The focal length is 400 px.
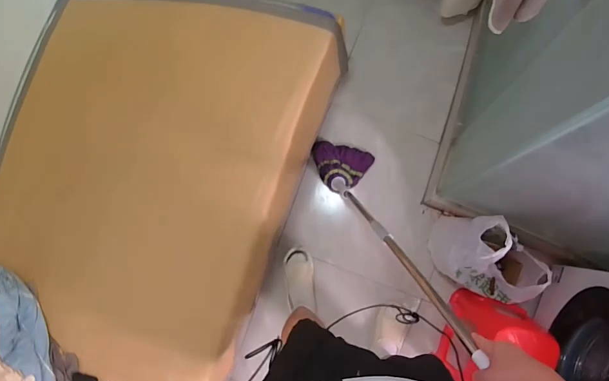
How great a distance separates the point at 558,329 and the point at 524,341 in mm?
274

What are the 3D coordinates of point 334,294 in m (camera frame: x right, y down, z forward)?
(0.111, 0.379, 1.407)

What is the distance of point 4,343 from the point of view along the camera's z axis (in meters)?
0.937

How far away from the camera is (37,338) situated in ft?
3.408

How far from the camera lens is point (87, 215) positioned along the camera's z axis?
1.089m

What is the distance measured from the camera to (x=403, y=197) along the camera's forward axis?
140.6 centimetres

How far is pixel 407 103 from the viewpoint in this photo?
142.9 centimetres

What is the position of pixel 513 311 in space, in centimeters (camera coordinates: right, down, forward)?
(75.0, 40.3, 122.3)

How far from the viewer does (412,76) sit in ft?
4.682

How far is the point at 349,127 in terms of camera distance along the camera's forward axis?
1.442 m

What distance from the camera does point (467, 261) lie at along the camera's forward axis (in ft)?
3.740

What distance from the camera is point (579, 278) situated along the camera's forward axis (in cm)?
106.0

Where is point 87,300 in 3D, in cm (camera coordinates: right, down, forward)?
(-69.0, 31.8, 107.6)
